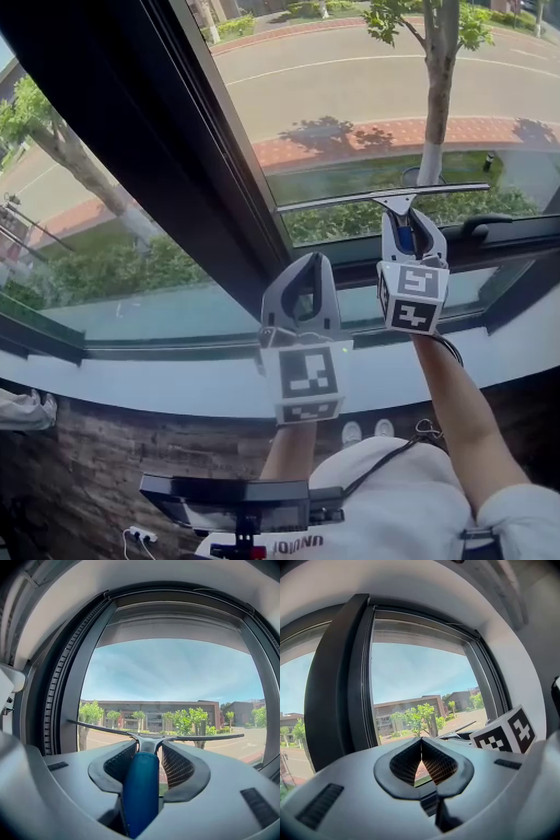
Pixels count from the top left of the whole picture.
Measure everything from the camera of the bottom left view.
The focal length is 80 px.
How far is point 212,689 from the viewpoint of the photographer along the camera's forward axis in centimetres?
26.1

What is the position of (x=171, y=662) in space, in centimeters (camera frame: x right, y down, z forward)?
(12.9, -16.0, 31.0)

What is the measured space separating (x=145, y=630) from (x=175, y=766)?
0.500 metres

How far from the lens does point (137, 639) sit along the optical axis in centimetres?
34.9

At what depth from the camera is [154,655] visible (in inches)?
13.09

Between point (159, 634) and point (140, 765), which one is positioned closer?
point (140, 765)

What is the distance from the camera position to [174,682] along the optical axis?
303mm

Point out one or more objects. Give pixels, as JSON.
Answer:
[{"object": "blue handle", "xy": [141, 790]}, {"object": "blade", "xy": [190, 737]}]

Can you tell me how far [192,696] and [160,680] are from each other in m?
0.138

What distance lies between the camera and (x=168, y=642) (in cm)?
31.7

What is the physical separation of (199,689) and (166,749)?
298 mm

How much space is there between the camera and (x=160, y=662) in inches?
12.74

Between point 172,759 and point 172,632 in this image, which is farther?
point 172,632

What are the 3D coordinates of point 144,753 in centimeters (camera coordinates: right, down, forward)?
(0.4, 6.3, 8.8)

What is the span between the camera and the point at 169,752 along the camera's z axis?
76 mm

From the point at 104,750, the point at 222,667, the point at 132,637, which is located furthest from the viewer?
the point at 132,637

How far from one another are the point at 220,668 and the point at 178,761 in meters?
0.412

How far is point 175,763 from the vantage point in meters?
0.066
